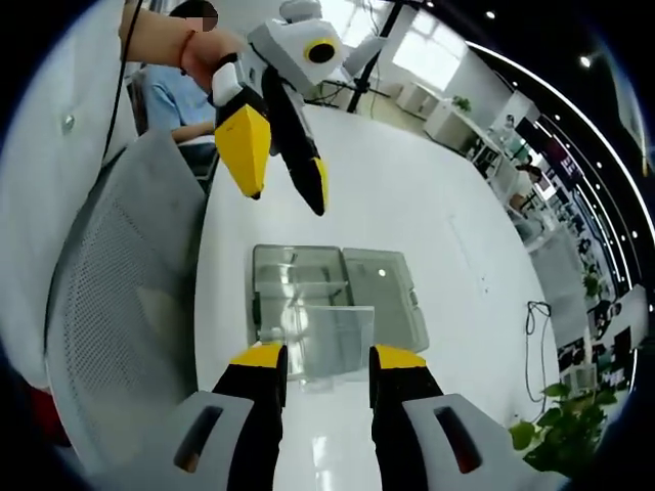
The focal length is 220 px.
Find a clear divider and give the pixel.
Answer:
(330, 344)

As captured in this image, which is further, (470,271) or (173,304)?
(470,271)

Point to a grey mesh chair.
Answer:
(113,297)

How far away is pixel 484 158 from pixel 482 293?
158.05 inches

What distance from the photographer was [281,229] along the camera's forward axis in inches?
13.10

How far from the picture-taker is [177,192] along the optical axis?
0.813 ft

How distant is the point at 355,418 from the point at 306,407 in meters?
0.07

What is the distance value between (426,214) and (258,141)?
48.9 centimetres

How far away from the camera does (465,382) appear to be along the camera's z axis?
284 mm

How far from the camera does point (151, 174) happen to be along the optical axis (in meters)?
0.19

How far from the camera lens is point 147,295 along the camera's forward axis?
0.598ft

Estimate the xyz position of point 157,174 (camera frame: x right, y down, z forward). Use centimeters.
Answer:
(-21.9, -9.8, 20.1)

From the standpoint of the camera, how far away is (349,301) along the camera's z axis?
26.3cm

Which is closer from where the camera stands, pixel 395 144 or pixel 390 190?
pixel 390 190

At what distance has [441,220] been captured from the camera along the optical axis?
503 millimetres

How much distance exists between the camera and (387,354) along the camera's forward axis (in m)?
0.10

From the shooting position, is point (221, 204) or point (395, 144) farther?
point (395, 144)

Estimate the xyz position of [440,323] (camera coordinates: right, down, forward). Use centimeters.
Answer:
(20.1, 13.1, 33.5)

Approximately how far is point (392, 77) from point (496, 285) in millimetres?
5063
